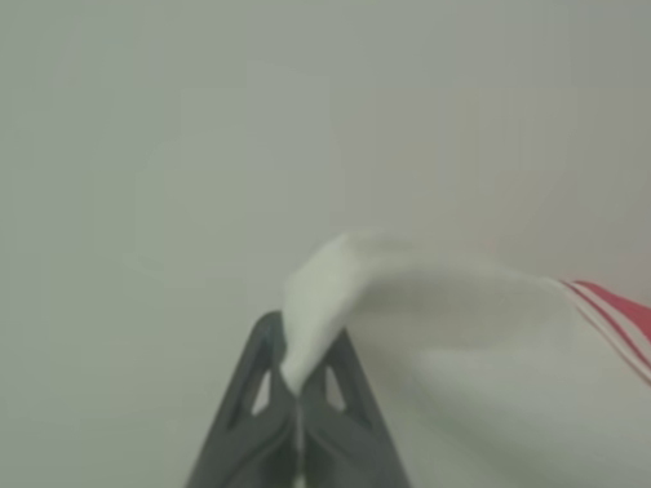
0.4 metres — is the spot at pixel (x=115, y=109) closer than that to the camera?
A: Yes
B: No
=> A
How far away from the viewer does the spot at pixel (x=44, y=172) sit?
A: 0.853 metres
B: 0.132 metres
C: 0.246 metres
D: 0.458 metres
=> C
Estimate the real-world distance between the spot at pixel (x=115, y=109) and the spot at pixel (x=32, y=169).
A: 0.039 metres
B: 0.075 metres
=> A
